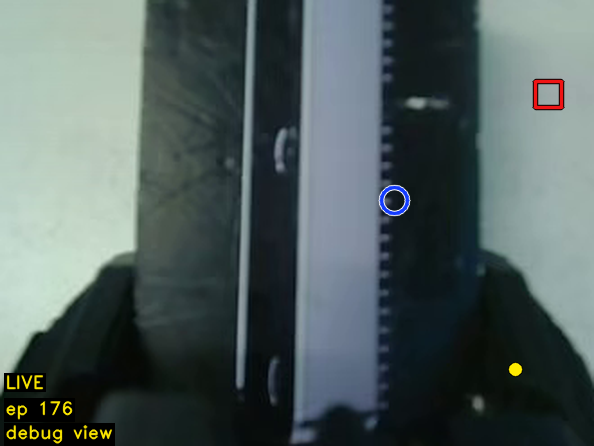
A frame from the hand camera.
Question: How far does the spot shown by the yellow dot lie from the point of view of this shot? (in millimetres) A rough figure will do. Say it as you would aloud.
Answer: seventy-four millimetres

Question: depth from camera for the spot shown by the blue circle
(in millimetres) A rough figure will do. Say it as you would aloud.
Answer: eighty-eight millimetres

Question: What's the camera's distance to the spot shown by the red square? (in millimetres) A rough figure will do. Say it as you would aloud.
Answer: one hundred forty-eight millimetres

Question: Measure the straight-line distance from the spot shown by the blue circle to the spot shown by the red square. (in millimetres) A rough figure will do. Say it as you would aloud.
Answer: eighty-five millimetres

